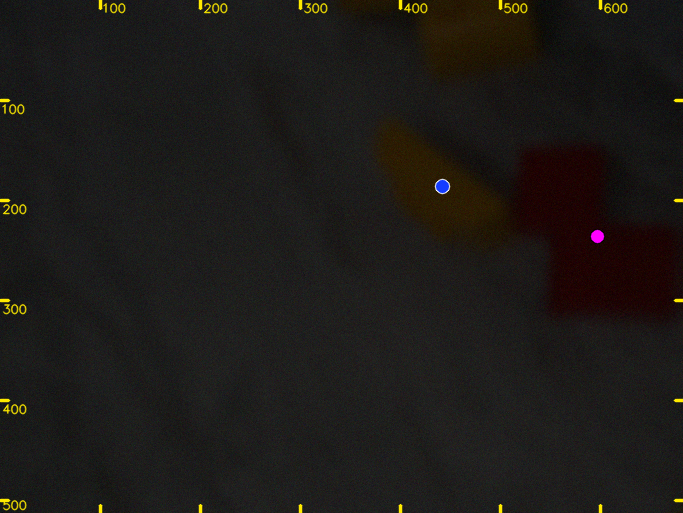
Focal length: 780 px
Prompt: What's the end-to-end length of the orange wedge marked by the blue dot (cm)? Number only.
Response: 6.4

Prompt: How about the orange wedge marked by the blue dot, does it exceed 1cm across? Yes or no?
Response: Yes.

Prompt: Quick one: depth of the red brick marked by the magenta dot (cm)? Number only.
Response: 27.9

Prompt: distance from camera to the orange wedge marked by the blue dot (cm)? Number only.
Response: 28.7

